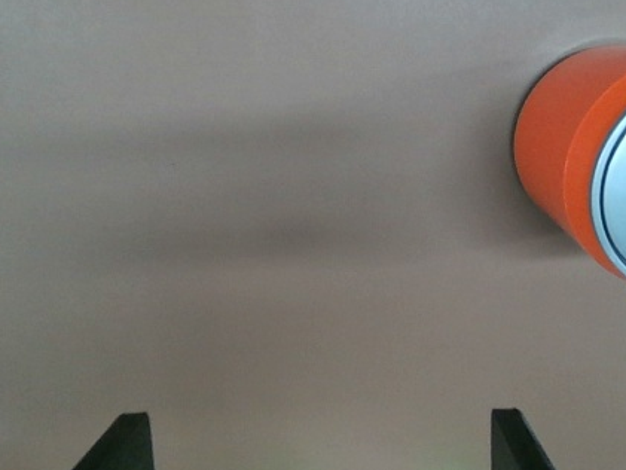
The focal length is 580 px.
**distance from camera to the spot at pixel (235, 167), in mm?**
approximately 608 millimetres

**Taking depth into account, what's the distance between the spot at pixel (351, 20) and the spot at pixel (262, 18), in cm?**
approximately 8.7 centimetres

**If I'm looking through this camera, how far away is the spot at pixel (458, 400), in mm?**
approximately 669 millimetres

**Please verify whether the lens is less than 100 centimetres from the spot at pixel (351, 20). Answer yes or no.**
yes

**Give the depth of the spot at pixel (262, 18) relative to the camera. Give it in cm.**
approximately 55.7 centimetres

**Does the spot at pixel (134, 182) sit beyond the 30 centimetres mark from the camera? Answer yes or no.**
yes

